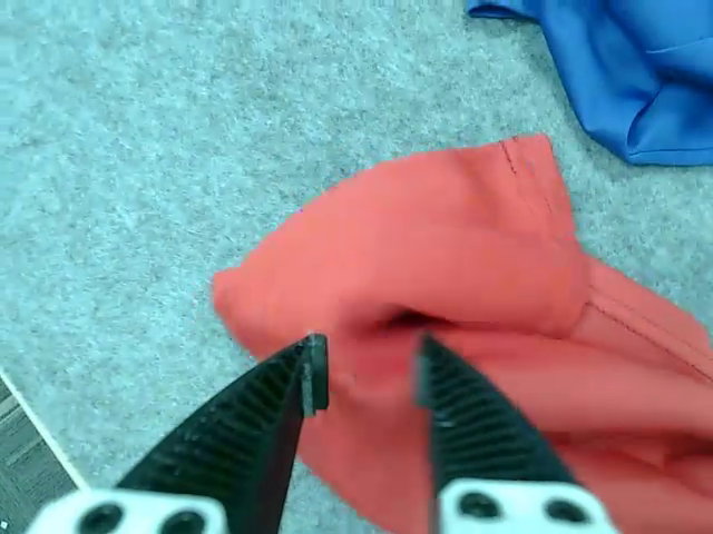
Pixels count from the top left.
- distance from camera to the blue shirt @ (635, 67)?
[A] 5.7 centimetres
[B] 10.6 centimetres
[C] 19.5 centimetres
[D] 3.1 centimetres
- C
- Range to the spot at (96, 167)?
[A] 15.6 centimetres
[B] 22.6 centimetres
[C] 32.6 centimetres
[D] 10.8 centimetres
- B
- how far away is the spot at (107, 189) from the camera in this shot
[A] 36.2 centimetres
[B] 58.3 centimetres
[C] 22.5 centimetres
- C
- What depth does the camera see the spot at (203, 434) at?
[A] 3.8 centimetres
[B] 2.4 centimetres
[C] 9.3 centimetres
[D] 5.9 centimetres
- C
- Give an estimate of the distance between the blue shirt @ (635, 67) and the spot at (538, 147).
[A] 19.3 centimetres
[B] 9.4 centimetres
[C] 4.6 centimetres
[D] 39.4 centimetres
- C
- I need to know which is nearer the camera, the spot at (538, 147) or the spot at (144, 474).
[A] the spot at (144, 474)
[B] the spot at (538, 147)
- A
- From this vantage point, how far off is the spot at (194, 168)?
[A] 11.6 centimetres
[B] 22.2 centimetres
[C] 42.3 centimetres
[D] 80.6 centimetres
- B
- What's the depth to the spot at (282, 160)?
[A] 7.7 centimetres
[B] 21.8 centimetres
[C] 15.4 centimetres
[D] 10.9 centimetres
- B
